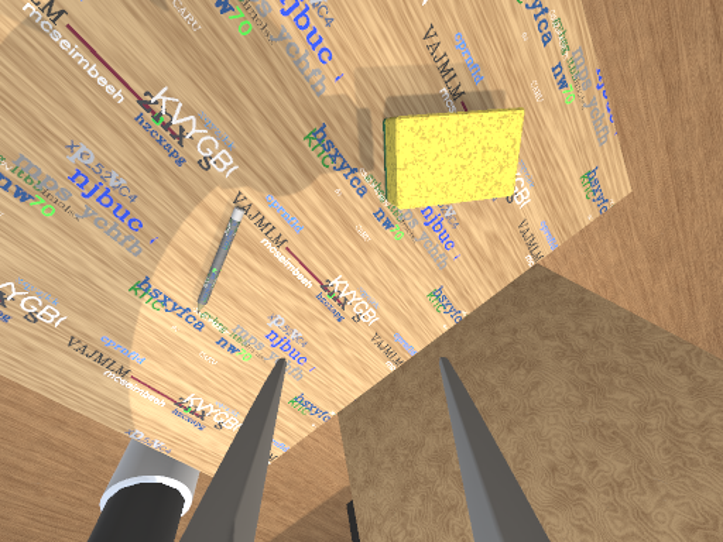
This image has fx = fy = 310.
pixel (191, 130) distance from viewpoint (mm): 233
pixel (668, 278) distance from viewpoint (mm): 1419
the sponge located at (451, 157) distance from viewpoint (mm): 245
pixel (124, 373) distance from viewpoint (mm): 299
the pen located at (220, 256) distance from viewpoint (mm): 266
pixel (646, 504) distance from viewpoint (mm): 372
